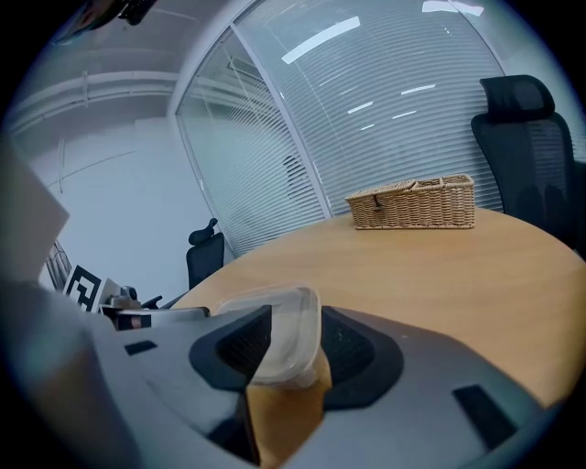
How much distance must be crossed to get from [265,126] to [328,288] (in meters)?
0.866

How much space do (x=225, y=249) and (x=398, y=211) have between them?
152.3 cm

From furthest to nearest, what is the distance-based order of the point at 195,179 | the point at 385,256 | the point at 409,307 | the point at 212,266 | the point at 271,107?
the point at 195,179 > the point at 212,266 > the point at 271,107 > the point at 385,256 > the point at 409,307

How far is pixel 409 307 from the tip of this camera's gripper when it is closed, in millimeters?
151

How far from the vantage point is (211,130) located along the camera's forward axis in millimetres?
875

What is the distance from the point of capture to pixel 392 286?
0.558ft

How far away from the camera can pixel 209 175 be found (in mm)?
1137

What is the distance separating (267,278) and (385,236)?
312 mm

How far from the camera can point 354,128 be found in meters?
0.481

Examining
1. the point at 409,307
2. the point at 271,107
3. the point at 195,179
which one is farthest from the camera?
the point at 195,179

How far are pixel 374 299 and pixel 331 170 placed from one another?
0.607 metres

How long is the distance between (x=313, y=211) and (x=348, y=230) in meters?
0.340

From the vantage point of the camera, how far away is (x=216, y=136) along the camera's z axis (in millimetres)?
873

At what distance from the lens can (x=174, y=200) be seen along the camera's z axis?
112.3 cm

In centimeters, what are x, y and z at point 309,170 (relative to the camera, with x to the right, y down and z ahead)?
(7.8, -32.7, 65.1)

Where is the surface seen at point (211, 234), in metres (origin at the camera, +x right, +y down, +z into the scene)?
(-0.676, -0.012, 1.042)

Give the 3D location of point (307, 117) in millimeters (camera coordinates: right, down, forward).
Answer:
(62, -573, 547)

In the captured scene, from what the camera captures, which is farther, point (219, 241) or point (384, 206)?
point (219, 241)

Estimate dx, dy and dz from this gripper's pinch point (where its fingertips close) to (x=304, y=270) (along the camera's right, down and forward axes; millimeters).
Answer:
(31, 27, 209)

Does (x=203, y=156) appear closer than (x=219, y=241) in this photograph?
No

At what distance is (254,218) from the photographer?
1.027 metres

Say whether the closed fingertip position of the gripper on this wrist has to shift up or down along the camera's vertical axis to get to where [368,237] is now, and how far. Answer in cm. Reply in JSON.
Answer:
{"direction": "up", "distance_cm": 5.0}

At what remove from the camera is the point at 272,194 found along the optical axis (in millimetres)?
843

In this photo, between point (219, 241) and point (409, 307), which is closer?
point (409, 307)

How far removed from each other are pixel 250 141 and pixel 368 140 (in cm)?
67.9

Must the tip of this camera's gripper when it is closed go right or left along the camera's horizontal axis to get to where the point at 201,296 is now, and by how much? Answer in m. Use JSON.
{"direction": "left", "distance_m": 0.303}

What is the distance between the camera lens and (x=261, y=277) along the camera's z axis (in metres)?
0.371
